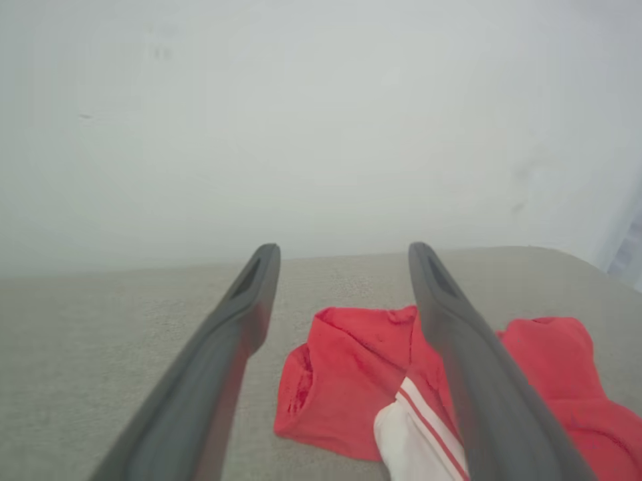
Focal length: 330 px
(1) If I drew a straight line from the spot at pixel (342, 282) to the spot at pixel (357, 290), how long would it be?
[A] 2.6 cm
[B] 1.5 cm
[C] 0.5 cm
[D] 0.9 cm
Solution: [A]
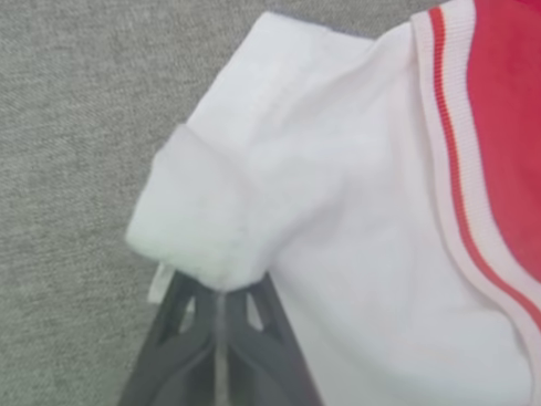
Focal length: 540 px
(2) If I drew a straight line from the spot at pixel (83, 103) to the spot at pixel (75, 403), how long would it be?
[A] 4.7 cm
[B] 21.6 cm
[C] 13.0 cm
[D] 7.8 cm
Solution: [D]
